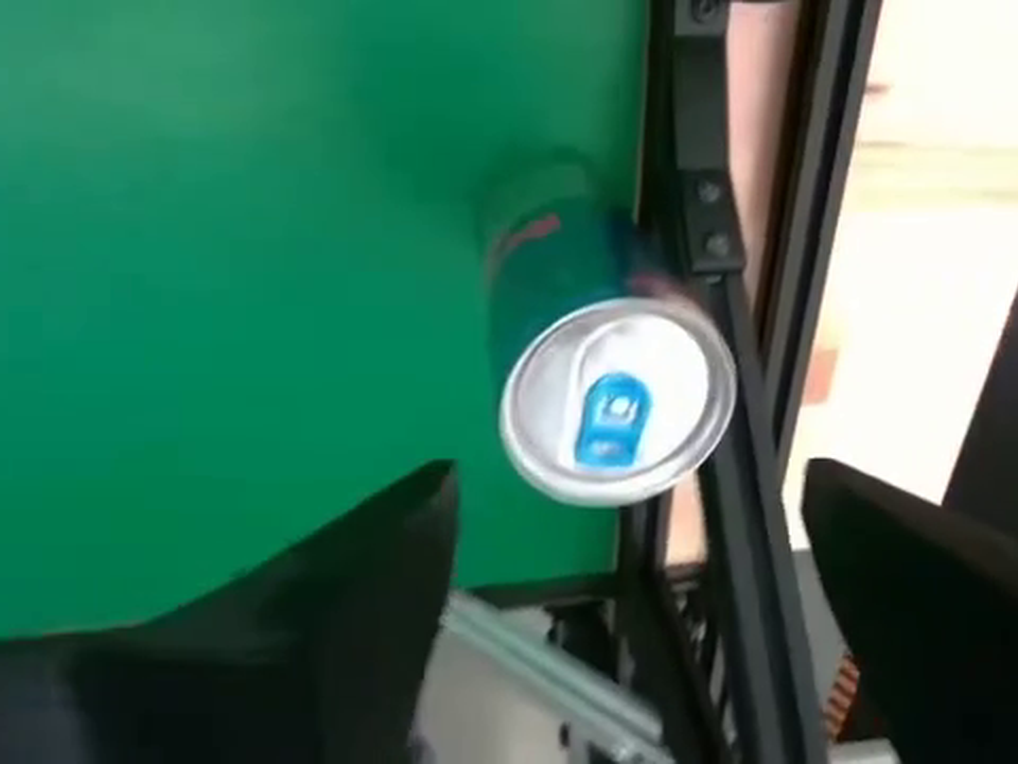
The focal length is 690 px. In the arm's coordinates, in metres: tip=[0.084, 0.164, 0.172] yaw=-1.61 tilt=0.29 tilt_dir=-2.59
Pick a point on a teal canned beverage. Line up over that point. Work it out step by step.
Teal canned beverage: at (613, 408)
Where the gripper would land: (600, 352)
Gap right in the image ≈ 0.003 m
Gap up in the image ≈ -0.014 m
Image right, in the arm's axes = (cos(yaw), sin(yaw)) = (cos(-1.61), sin(-1.61)) = (-0.039, -0.999)
Image up, in the arm's axes = (-sin(yaw), cos(yaw)) = (0.999, -0.039)
Move = gap right * image right + gap up * image up = 0.003 * (-0.039, -0.999) + (-0.014) * (0.999, -0.039) = (-0.014, -0.002) m
New position = tip + move = (0.084, 0.164) + (-0.014, -0.002) = (0.070, 0.162) m
Distance to move = sqrt((-0.014)^2 + (-0.002)^2) = 0.014 m
Lined up to begin with (within 0.02 m)? 0.014 < 0.02, so yes
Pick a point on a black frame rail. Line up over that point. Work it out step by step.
Black frame rail: at (696, 213)
Where the gripper would land: (600, 352)
Gap right in the image ≈ 0.045 m
Gap up in the image ≈ -0.001 m
Image right, in the arm's axes = (cos(yaw), sin(yaw)) = (cos(-1.61), sin(-1.61)) = (-0.039, -0.999)
Image up, in the arm's axes = (-sin(yaw), cos(yaw)) = (0.999, -0.039)
Move = gap right * image right + gap up * image up = 0.045 * (-0.039, -0.999) + (-0.001) * (0.999, -0.039) = (-0.003, -0.045) m
New position = tip + move = (0.084, 0.164) + (-0.003, -0.045) = (0.081, 0.119) m
Distance to move = sqrt((-0.003)^2 + (-0.045)^2) = 0.045 m
Lined up to begin with (within 0.02 m)? 0.045 >= 0.02, so no
